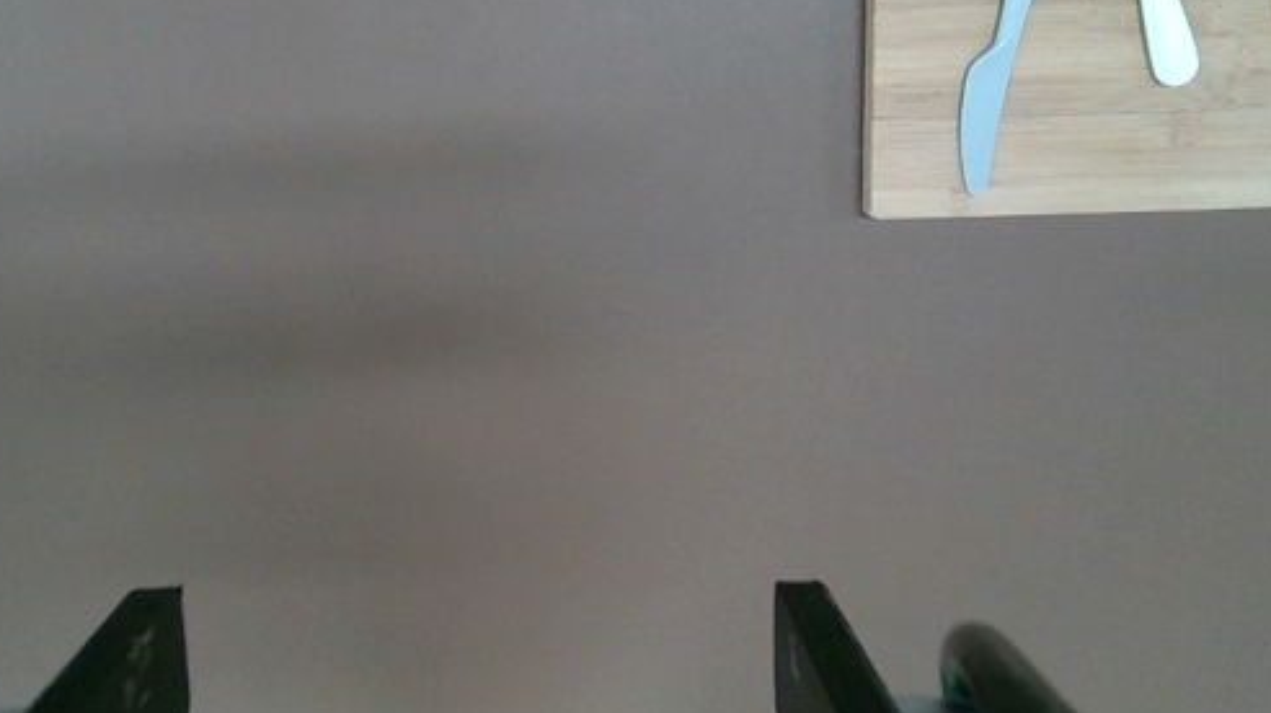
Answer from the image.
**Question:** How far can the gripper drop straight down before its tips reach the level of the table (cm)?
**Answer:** The drop is 41.1 centimeters.

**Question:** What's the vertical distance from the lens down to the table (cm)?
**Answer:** It's 55.9 centimeters up.

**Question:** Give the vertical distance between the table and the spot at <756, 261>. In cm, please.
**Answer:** It's 0.0 centimeters up.

